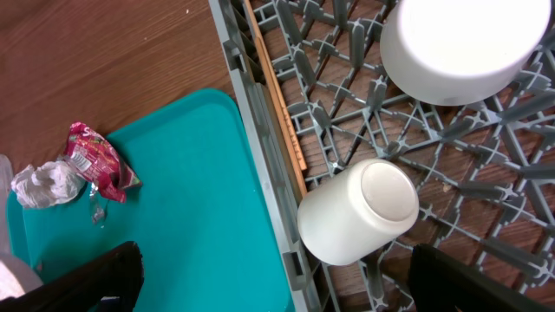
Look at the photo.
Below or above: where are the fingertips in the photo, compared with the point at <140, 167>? In the photo, the fingertips are below the point at <140, 167>.
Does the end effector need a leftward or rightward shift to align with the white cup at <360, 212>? Right, that's it.
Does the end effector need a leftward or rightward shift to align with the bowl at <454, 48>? Right, that's it.
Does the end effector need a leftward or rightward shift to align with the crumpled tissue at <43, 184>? Left, that's it.
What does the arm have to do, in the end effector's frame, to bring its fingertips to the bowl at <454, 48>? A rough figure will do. Using the gripper's own axes, the move from the fingertips to the bowl at <454, 48> is 13 cm right, 6 cm up and 15 cm forward.
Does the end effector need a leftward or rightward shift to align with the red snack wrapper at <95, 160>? Left, that's it.
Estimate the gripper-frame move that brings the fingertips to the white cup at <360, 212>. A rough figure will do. You'd move 6 cm right, 4 cm down and 8 cm forward.
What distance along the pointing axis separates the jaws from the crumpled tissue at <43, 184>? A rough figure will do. Roughly 26 cm ahead of the tips.
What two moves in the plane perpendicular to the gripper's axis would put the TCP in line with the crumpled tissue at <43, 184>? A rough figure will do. Move 32 cm left and 12 cm down.
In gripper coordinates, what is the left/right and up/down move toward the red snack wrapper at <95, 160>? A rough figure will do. Go 24 cm left and 9 cm down.
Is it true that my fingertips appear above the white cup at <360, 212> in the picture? No.
